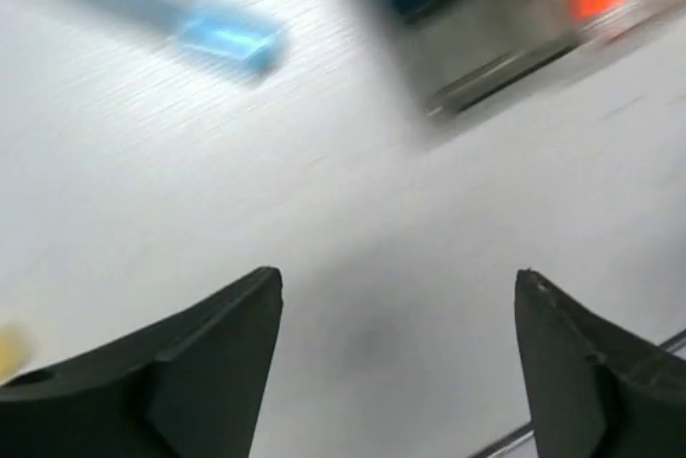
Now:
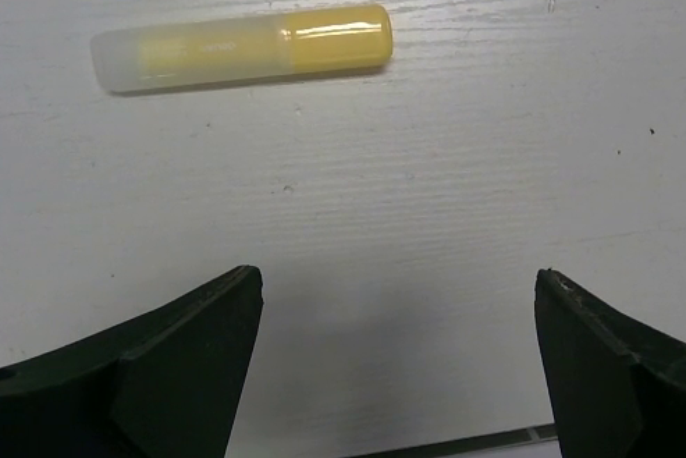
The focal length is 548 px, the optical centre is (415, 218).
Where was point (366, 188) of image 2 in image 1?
out of view
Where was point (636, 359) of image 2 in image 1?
on the gripper
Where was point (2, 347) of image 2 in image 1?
out of view
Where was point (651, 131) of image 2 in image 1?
hidden
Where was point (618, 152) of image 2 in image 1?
hidden
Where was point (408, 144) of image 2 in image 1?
hidden
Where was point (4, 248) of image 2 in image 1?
out of view
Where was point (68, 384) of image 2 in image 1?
on the gripper
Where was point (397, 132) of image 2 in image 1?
hidden
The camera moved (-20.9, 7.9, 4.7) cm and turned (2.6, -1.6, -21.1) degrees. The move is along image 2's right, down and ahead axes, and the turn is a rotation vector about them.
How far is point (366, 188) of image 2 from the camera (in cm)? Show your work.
In image 1: out of view, so can't triangulate
Depth by eye ≈ 24.4 cm
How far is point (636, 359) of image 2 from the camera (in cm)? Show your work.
In image 1: it moves with the camera, so can't triangulate
Depth by eye ≈ 8.4 cm
